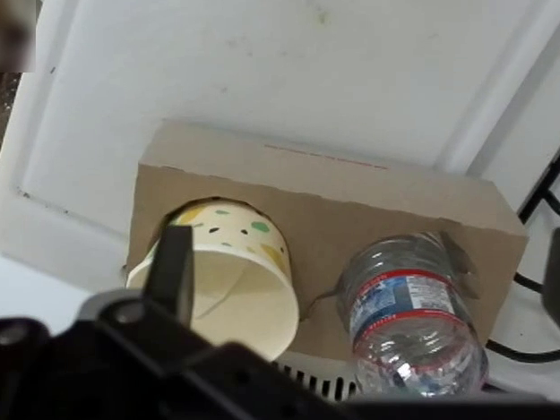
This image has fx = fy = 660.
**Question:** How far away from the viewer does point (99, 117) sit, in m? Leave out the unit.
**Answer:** 0.419

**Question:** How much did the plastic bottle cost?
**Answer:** The photo doesn't show what the bottle cost, so I can't tell.

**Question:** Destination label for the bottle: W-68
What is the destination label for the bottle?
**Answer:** It is W-68.

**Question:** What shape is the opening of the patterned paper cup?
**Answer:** The opening of the cup is round.

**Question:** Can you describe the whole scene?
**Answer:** A cardboard holder on a white surface has a patterned paper cup in one hole and a clear plastic bottle with a red, white and blue label in another. Dark gripper parts show at the lower left, and black cables or wires run along the right side.

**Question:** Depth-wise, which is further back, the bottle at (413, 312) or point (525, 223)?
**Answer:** point (525, 223)

